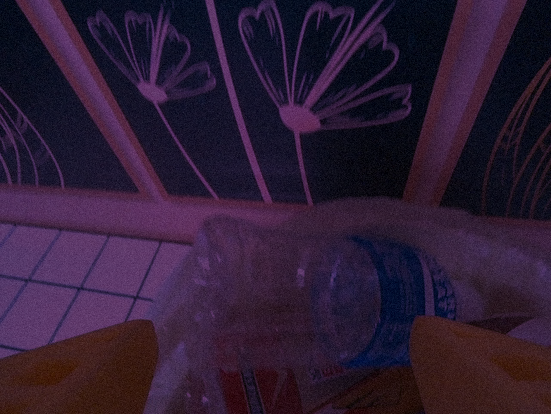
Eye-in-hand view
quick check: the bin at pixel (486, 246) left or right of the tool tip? right
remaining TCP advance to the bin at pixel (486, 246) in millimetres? 78
